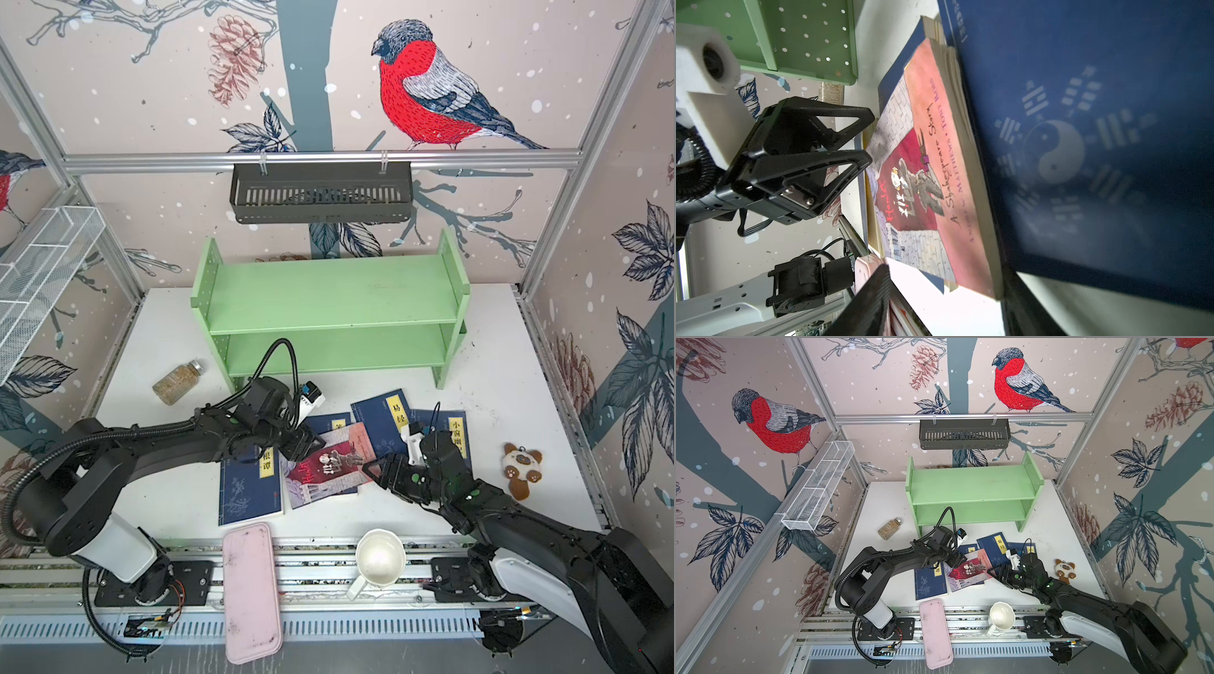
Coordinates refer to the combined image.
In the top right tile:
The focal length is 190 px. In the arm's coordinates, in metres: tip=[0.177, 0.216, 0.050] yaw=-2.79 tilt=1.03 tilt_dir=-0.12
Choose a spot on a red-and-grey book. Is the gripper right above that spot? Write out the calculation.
Red-and-grey book: at (923, 174)
Spot straight below the gripper: (961, 264)
Offset right in the picture ≈ -0.037 m
Offset up in the picture ≈ 0.042 m
Picture right, in the arm's axes = (cos(yaw), sin(yaw)) = (cos(-2.79), sin(-2.79)) = (-0.939, -0.344)
Picture up, in the arm's axes = (-sin(yaw), cos(yaw)) = (0.344, -0.939)
Move = offset right * picture right + offset up * picture up = -0.037 * (-0.939, -0.344) + 0.042 * (0.344, -0.939) = (0.049, -0.027) m
Target = tip + move = (0.177, 0.216) + (0.049, -0.027) = (0.226, 0.189) m
Distance to move = sqrt(0.049^2 + (-0.027)^2) = 0.056 m
Lined up (within 0.02 m)? 0.056 >= 0.02, so no
